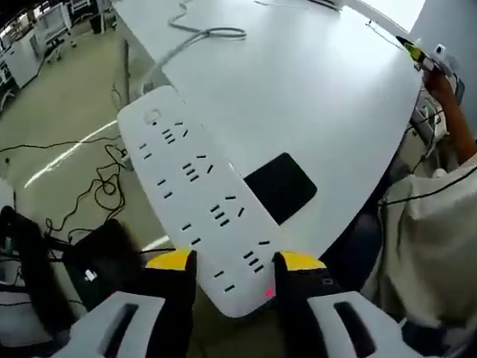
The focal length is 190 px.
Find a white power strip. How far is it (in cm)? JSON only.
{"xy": [197, 193], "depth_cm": 14.2}
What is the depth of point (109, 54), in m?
1.571
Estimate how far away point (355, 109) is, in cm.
23.2
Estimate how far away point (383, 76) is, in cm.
33.2
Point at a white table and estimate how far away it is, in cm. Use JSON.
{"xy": [309, 83], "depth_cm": 24.5}
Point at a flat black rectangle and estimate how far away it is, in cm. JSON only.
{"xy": [280, 187], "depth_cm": 16.4}
